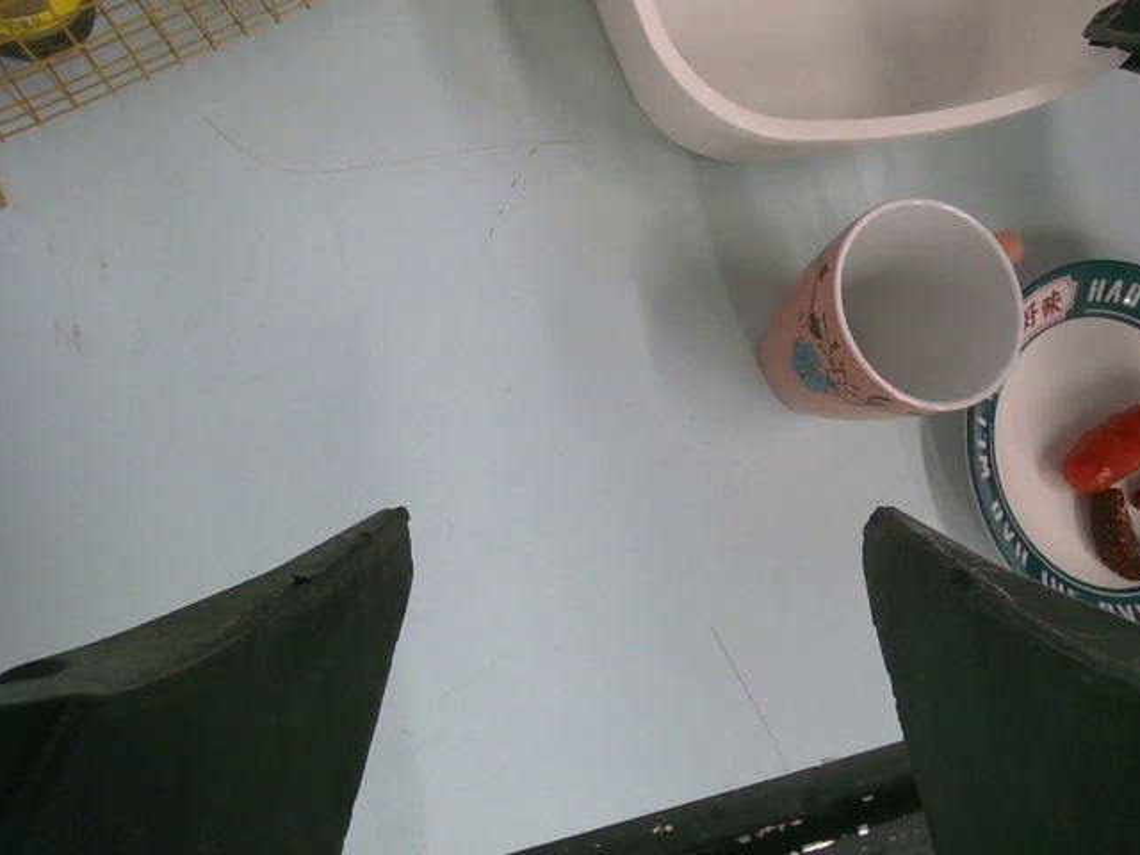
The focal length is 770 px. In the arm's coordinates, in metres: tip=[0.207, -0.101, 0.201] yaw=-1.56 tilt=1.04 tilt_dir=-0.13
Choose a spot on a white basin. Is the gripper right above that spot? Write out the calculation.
White basin: at (768, 79)
Going straight down, the gripper lands at: (533, 538)
Error right in the image ≈ 0.117 m
Error up in the image ≈ 0.237 m
Image right, in the arm's axes = (cos(yaw), sin(yaw)) = (cos(-1.56), sin(-1.56)) = (0.011, -1.000)
Image up, in the arm's axes = (-sin(yaw), cos(yaw)) = (1.000, 0.011)
Move = error right * image right + error up * image up = 0.117 * (0.011, -1.000) + 0.237 * (1.000, 0.011) = (0.238, -0.114) m
Goal = tip + move = (0.207, -0.101) + (0.238, -0.114) = (0.445, -0.215) m
Distance to move = sqrt(0.238^2 + (-0.114)^2) = 0.264 m
Lined up (within 0.02 m)? 0.264 >= 0.02, so no
